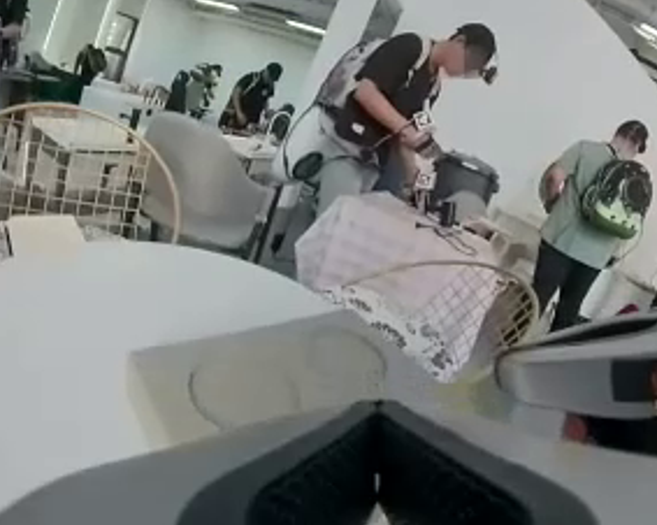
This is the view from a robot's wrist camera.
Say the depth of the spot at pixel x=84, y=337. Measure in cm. about 29.5 centimetres
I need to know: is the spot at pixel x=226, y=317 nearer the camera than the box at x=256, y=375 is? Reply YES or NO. NO
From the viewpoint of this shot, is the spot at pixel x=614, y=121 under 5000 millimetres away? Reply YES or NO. YES
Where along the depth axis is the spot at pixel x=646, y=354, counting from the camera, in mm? about 109 millimetres
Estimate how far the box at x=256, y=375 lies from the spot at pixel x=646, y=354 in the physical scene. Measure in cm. about 24.6 centimetres
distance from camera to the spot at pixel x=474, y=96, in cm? about 299.7 centimetres
